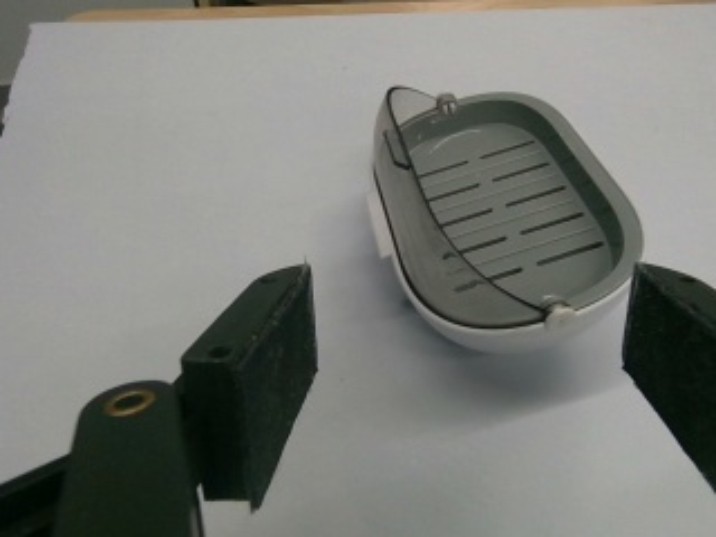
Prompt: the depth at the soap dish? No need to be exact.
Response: around 19 cm

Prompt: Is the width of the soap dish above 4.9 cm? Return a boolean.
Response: true

